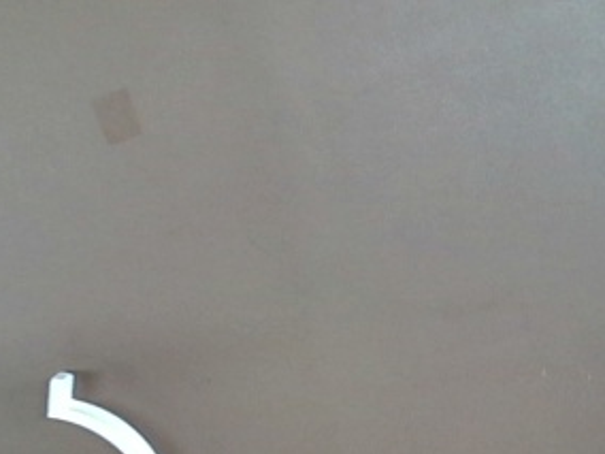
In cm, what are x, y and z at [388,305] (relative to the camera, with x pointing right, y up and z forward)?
(5.5, -5.1, 52.9)

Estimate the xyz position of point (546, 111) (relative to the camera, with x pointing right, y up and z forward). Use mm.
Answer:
(149, 69, 524)

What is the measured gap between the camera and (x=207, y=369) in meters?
0.531

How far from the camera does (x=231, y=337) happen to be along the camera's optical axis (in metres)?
0.530

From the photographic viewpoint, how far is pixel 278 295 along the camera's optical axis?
0.529 m

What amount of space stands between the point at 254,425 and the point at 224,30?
24.8 centimetres

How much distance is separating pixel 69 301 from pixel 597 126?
349mm

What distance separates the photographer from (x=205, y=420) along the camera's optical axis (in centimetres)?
53.3

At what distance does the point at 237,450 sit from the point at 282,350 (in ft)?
0.244

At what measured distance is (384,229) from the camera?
0.527 metres

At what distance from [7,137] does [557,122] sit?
340 millimetres

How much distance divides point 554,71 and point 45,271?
34.1 cm

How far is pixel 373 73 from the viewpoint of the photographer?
1.714ft

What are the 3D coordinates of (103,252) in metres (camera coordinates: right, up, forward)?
(-0.127, -0.017, 0.527)

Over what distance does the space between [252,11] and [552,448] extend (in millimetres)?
337

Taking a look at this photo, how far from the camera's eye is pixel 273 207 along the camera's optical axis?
52.6 cm

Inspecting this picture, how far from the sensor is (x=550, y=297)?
0.529 metres

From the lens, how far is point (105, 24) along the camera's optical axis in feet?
1.708
